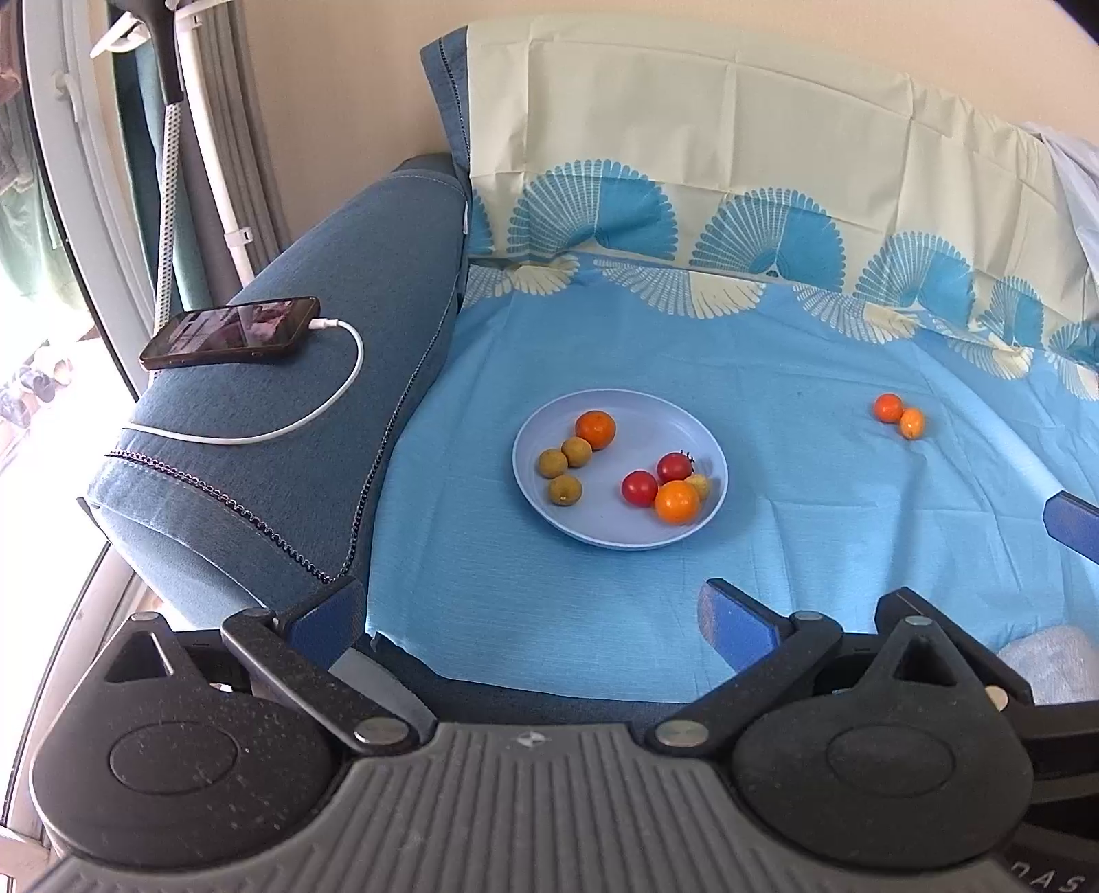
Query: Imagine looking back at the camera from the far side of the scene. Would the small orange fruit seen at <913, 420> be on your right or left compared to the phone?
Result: left
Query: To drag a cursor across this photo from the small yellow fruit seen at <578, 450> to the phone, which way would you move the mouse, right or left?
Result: left
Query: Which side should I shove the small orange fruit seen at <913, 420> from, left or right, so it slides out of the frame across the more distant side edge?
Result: right
